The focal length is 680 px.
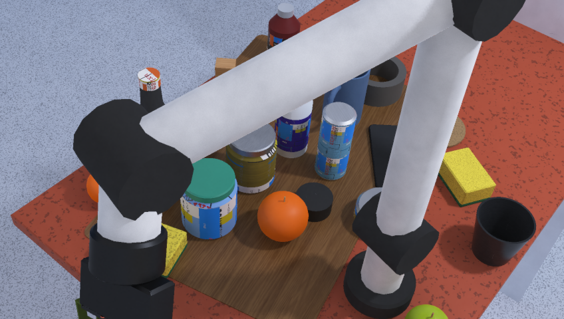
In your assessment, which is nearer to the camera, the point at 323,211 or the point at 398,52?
the point at 398,52

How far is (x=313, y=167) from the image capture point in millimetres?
1149

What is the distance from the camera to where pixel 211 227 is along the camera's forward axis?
3.302ft

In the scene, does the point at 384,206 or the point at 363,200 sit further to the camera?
the point at 363,200

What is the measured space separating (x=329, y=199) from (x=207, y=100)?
50.9 centimetres

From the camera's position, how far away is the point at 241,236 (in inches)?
40.99

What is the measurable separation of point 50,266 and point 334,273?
4.003 ft

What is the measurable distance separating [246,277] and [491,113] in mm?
582

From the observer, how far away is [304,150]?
1165 millimetres

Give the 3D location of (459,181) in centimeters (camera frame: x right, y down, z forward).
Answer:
(28.6, 3.5, 109.8)

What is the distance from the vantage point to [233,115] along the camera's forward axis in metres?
0.590

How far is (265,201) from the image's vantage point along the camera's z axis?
1.015 meters

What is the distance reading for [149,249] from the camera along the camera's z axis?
0.619 metres

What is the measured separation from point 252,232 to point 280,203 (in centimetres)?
8.1

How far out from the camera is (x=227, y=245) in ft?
3.375

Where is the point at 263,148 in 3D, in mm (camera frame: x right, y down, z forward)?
(-29, -17, 1032)

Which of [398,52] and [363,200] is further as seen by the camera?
[363,200]

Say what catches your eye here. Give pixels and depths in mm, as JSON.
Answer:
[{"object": "can", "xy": [334, 140], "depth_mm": 1058}, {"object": "sponge", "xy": [465, 177], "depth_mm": 1104}, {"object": "jar", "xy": [253, 159], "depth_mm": 1039}, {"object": "cap", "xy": [316, 200], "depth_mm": 1063}]
